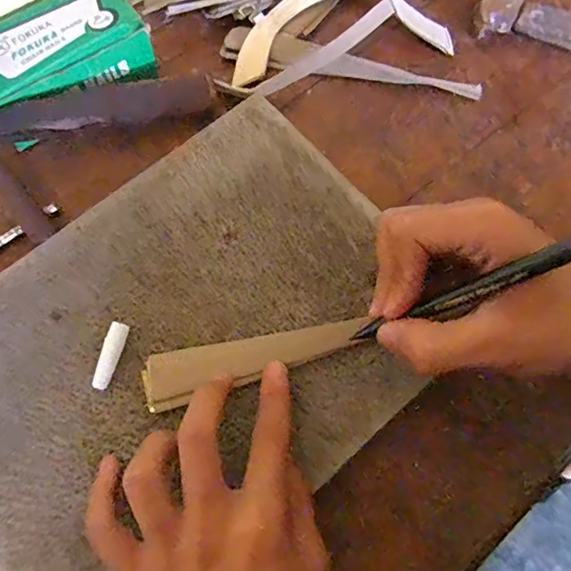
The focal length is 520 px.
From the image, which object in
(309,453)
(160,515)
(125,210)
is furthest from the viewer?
(125,210)

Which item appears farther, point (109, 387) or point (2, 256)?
point (2, 256)

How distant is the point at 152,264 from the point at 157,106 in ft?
0.38

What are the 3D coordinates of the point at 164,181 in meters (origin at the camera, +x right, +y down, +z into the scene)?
(-0.082, -0.071, 0.340)

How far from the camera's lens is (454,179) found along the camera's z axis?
1.208ft

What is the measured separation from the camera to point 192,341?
1.004 ft

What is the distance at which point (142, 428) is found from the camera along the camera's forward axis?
0.952 feet

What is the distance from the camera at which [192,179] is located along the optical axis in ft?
1.12

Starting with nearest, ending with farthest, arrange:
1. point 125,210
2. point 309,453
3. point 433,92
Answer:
1. point 309,453
2. point 125,210
3. point 433,92

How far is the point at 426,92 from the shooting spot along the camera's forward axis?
1.261 ft

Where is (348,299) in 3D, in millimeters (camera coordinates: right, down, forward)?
(38, 7, 317)

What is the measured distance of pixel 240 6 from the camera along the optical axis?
389 mm

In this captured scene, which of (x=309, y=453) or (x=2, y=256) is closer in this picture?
(x=309, y=453)

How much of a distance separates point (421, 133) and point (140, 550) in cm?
31.5

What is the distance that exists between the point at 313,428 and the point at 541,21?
0.35 meters

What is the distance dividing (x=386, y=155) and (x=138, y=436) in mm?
250

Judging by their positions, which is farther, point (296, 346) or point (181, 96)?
point (181, 96)

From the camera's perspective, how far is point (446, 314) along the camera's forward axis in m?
0.23

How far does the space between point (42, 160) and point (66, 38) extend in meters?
0.09

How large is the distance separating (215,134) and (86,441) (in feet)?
0.69

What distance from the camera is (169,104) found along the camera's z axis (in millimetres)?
354

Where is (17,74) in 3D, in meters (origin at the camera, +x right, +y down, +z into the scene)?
(-0.178, -0.140, 0.325)

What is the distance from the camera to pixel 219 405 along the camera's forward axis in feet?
0.87
